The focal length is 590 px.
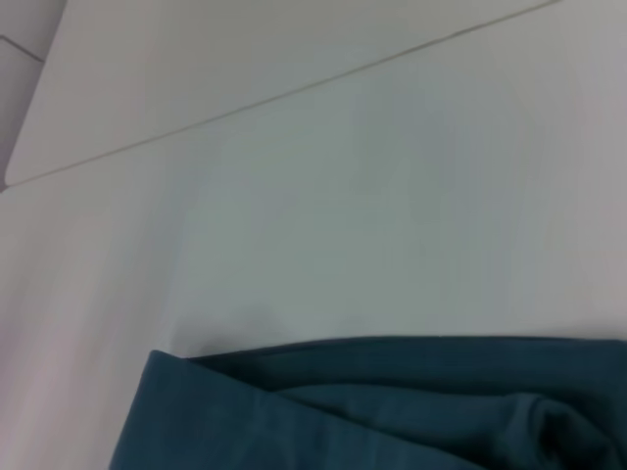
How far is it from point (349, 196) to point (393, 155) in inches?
1.36

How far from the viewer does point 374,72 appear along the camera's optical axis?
376 mm

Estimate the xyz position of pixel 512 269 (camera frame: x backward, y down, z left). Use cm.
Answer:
(-26.4, 1.4, -8.5)

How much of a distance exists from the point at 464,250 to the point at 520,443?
92 mm

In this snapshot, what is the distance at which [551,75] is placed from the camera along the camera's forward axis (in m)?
0.29

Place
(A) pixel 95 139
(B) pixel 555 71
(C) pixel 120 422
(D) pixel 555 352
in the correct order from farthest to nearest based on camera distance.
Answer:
(A) pixel 95 139
(C) pixel 120 422
(B) pixel 555 71
(D) pixel 555 352

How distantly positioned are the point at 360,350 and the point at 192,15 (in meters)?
0.42

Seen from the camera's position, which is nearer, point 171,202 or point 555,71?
point 555,71

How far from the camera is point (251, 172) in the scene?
0.42 m

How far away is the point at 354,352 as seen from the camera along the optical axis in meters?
0.29

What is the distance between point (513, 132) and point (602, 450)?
0.498ft

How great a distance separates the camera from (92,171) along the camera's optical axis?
578 millimetres

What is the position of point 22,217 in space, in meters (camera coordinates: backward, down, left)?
(-0.642, -0.022, 0.318)

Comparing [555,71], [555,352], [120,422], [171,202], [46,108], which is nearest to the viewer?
[555,352]

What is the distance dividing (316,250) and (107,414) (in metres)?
0.19

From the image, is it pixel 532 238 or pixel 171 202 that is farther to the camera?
pixel 171 202

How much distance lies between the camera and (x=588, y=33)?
11.37 inches

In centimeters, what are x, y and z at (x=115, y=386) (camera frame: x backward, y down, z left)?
(-41.5, 10.3, 14.2)

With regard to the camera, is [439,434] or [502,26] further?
[502,26]

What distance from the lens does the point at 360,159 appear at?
353 mm

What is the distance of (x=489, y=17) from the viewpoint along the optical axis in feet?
1.09

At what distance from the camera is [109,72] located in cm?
65.1

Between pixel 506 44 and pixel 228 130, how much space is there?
0.22 m
